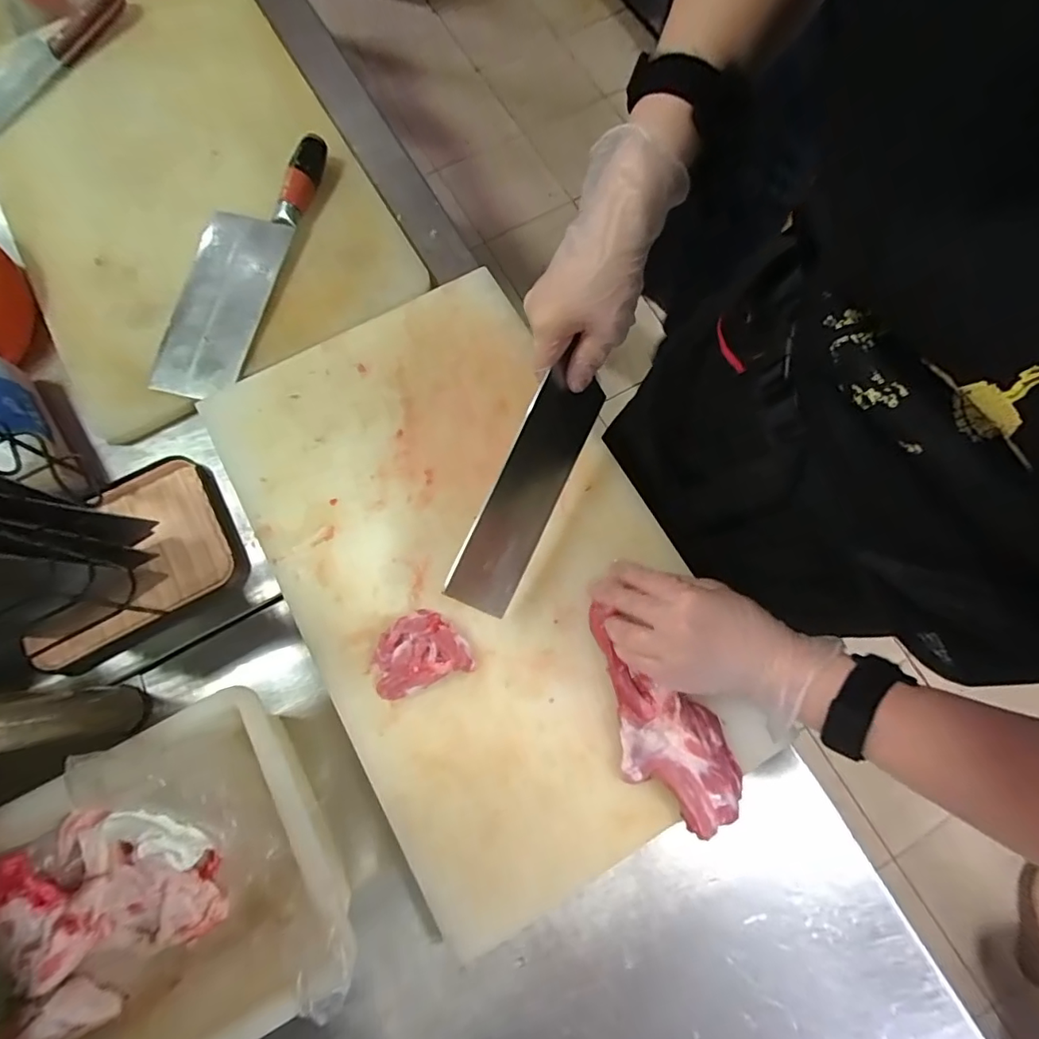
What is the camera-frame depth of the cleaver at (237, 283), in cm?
52.4
